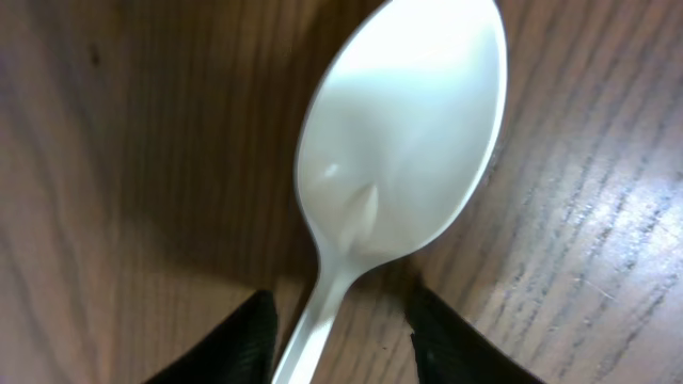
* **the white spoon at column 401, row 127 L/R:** right
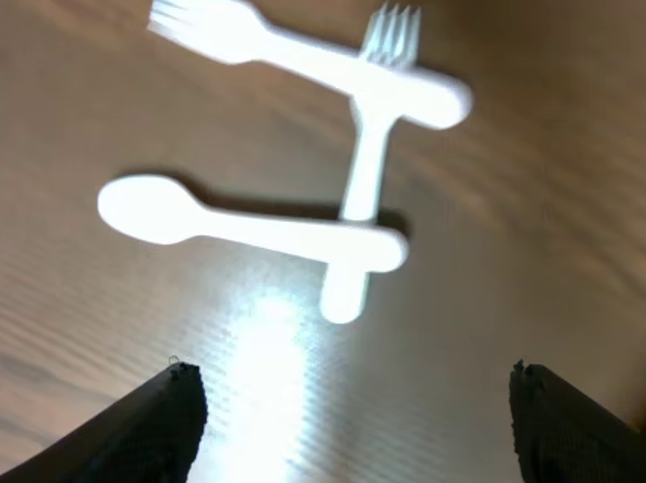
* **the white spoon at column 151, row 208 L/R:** left
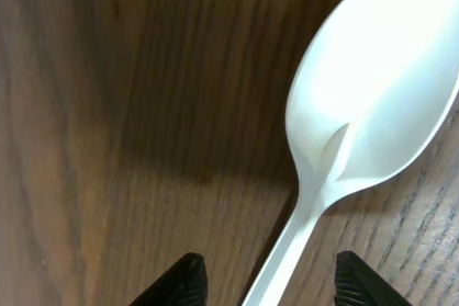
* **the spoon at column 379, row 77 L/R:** right
